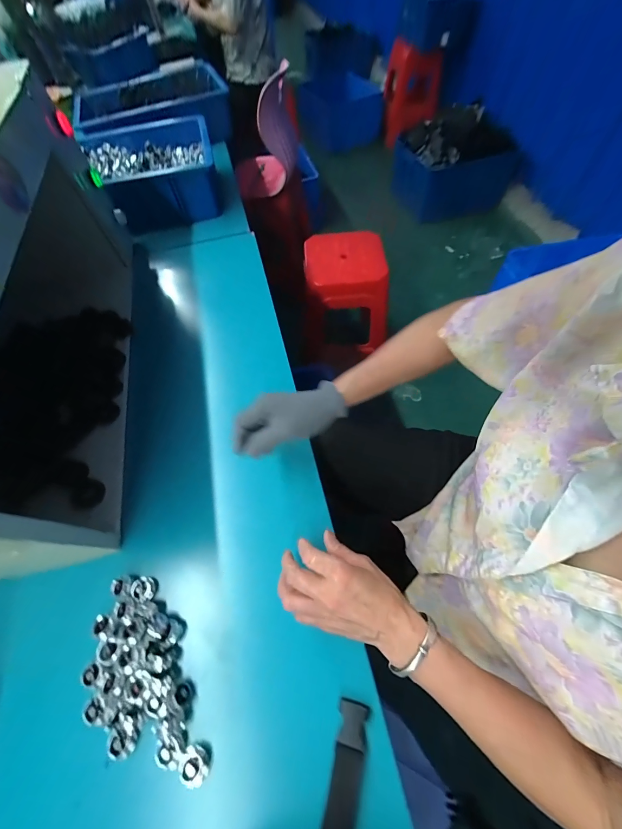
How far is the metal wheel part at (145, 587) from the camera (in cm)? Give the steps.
Opposite edges: (129, 589), (158, 589)
Real span: about 3.5 cm
Apparent span = 158 - 129 = 29 px
Focal length: about 300 px
Depth = focal length * real span / apparent span = 300 * 3.5 / 29 = 36.2 cm
